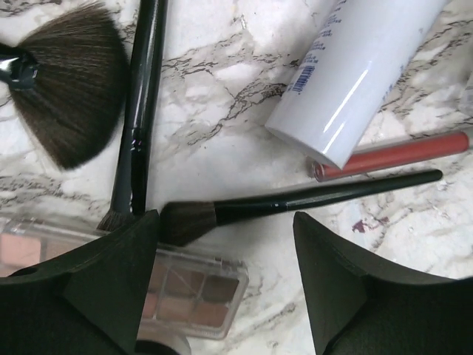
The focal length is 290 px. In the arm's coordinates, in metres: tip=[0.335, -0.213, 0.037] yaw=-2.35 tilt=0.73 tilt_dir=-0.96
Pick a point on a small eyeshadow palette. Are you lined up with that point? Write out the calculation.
Small eyeshadow palette: at (196, 288)
Where the gripper would land if lowered vertically: (223, 211)
Offset right in the image ≈ -0.016 m
Offset up in the image ≈ -0.045 m
Image right, in the arm's axes = (cos(yaw), sin(yaw)) = (cos(-2.35), sin(-2.35)) = (-0.703, -0.711)
Image up, in the arm's axes = (-sin(yaw), cos(yaw)) = (0.711, -0.703)
Move = offset right × image right + offset up × image up = -0.016 × (-0.703, -0.711) + (-0.045) × (0.711, -0.703) = (-0.021, 0.043) m
New position = tip + move = (0.335, -0.213) + (-0.021, 0.043) = (0.314, -0.170) m
Distance to move = √((-0.021)² + 0.043²) = 0.048 m
Lined up (within 0.02 m)? 0.048 ≥ 0.02, so no
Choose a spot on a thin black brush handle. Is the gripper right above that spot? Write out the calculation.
Thin black brush handle: at (150, 29)
Where the gripper would land if lowered vertically: (223, 211)
Offset right in the image ≈ -0.034 m
Offset up in the image ≈ 0.090 m
Image right, in the arm's axes = (cos(yaw), sin(yaw)) = (cos(-2.35), sin(-2.35)) = (-0.703, -0.711)
Image up, in the arm's axes = (-sin(yaw), cos(yaw)) = (0.711, -0.703)
Move = offset right × image right + offset up × image up = -0.034 × (-0.703, -0.711) + 0.090 × (0.711, -0.703) = (0.088, -0.039) m
New position = tip + move = (0.335, -0.213) + (0.088, -0.039) = (0.423, -0.252) m
Distance to move = √(0.088² + (-0.039)²) = 0.096 m
Lined up (within 0.02 m)? 0.096 ≥ 0.02, so no
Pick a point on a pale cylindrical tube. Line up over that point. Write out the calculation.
Pale cylindrical tube: at (360, 53)
Where the gripper would land if lowered vertically: (223, 211)
Offset right in the image ≈ 0.054 m
Offset up in the image ≈ 0.075 m
Image right, in the arm's axes = (cos(yaw), sin(yaw)) = (cos(-2.35), sin(-2.35)) = (-0.703, -0.711)
Image up, in the arm's axes = (-sin(yaw), cos(yaw)) = (0.711, -0.703)
Move = offset right × image right + offset up × image up = 0.054 × (-0.703, -0.711) + 0.075 × (0.711, -0.703) = (0.015, -0.091) m
New position = tip + move = (0.335, -0.213) + (0.015, -0.091) = (0.350, -0.304) m
Distance to move = √(0.015² + (-0.091)²) = 0.092 m
Lined up before the move (within 0.02 m)? 0.092 ≥ 0.02, so no
